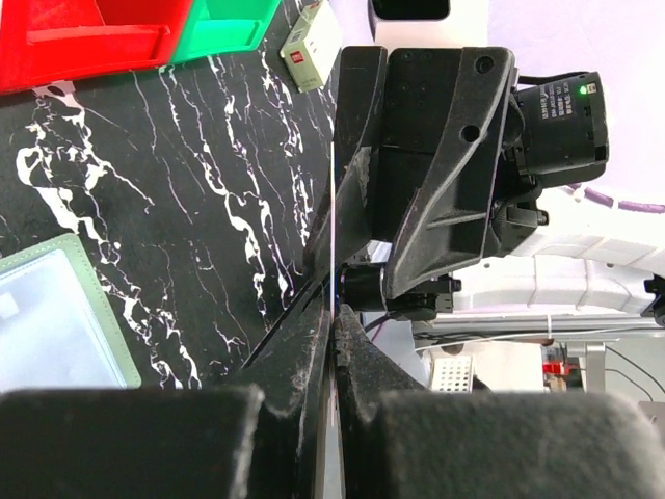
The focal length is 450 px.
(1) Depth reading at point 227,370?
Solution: 368 millimetres
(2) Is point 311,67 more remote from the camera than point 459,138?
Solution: yes
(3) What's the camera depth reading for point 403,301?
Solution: 504 millimetres
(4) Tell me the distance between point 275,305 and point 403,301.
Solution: 149 millimetres
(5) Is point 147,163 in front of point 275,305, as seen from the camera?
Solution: yes
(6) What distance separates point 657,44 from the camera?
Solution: 569 millimetres
